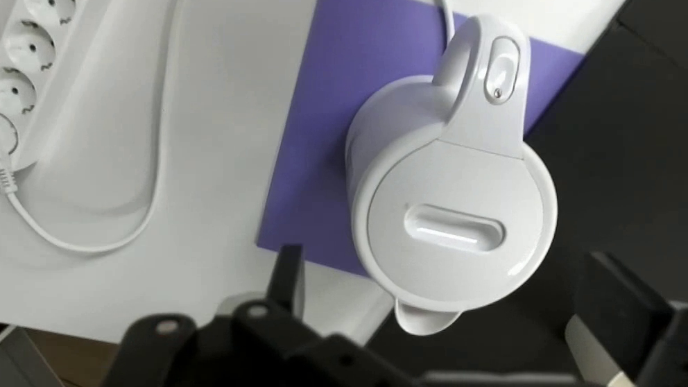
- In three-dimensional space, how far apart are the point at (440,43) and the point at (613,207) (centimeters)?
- 22.7 cm or so.
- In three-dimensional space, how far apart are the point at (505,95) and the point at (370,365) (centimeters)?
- 22.3 cm or so.
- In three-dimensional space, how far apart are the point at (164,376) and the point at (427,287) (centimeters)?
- 23.8 cm or so.
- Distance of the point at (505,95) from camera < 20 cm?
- No.
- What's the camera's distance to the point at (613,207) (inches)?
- 18.8 in.
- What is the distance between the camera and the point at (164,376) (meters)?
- Roughly 0.092 m from the viewpoint.
